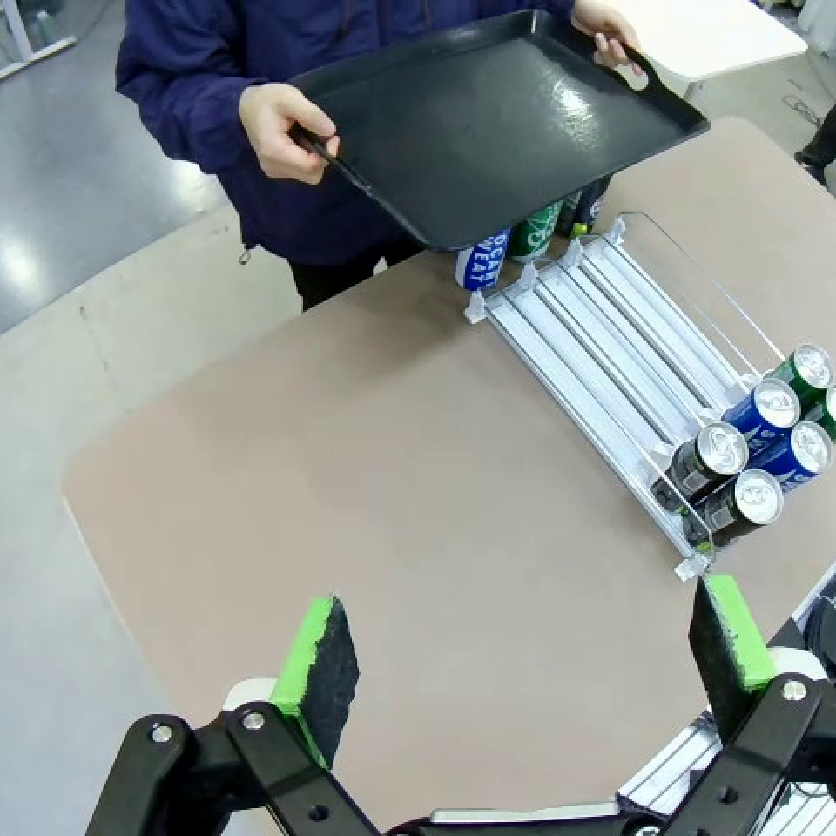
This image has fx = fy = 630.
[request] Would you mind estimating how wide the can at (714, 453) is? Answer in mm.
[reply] Maybe 48 millimeters.
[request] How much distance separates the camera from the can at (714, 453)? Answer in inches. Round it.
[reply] I'd estimate 21 inches.
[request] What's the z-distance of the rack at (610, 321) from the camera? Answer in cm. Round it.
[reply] About 72 centimeters from the camera.
